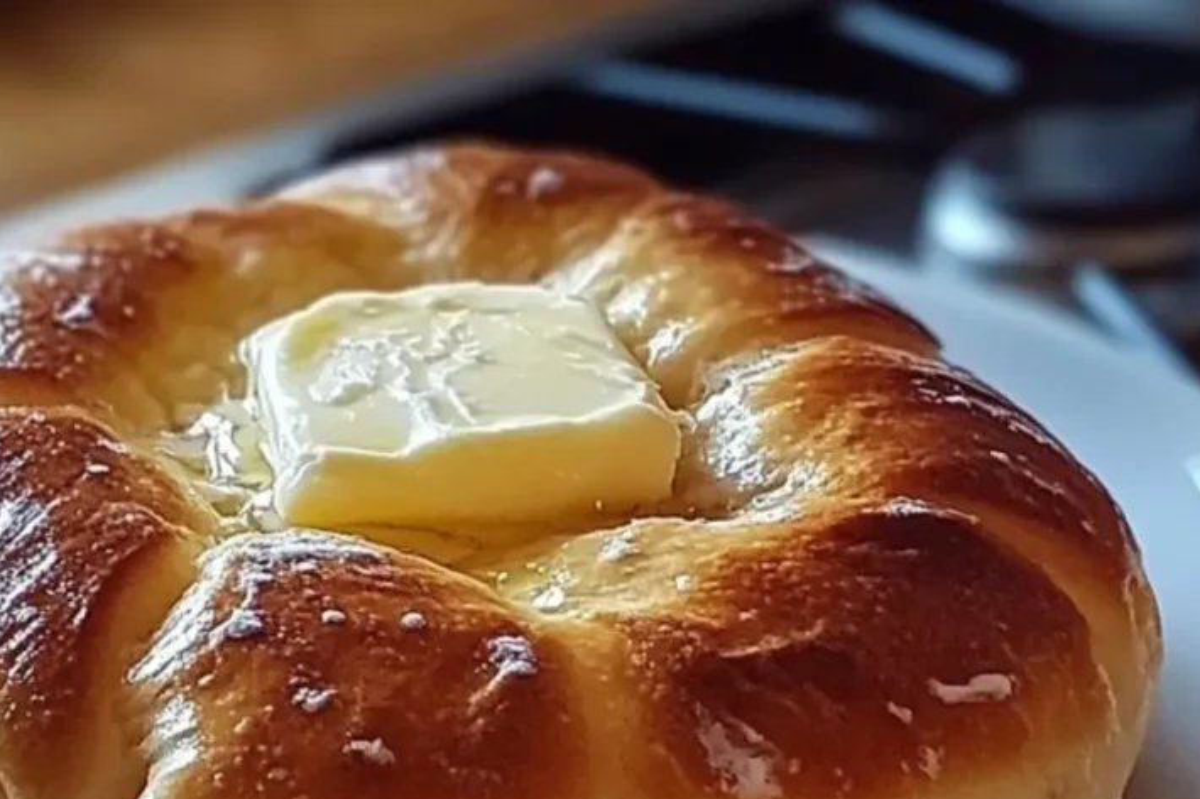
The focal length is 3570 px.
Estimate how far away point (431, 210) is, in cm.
51.9
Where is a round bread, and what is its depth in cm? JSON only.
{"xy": [460, 717], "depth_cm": 40.2}
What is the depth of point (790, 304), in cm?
48.2
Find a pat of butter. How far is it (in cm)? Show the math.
Position in the image: (453, 409)
Endpoints: (254, 399), (676, 423)
Size in the image = √((676 − 254)² + (423 − 399)²) = 423 px
Real size ≈ 5.3 cm
Depth = focal length × real size / size in the image = 3570 × 5.3 / 423 = 44.7 cm
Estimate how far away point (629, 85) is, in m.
0.72
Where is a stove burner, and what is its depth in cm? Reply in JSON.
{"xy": [1097, 210], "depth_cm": 67.2}
